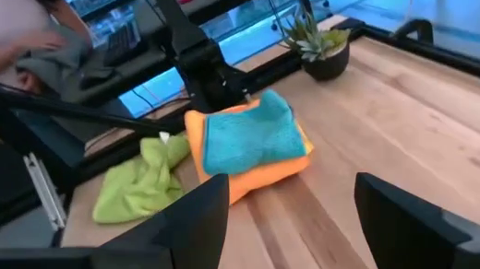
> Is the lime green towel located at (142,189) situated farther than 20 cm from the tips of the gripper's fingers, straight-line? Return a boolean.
True
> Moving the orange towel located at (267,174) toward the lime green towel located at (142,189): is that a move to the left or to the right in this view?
Left
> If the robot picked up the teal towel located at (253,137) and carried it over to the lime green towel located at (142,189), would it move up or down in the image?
Down
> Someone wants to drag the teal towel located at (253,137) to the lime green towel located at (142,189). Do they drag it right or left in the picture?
Left
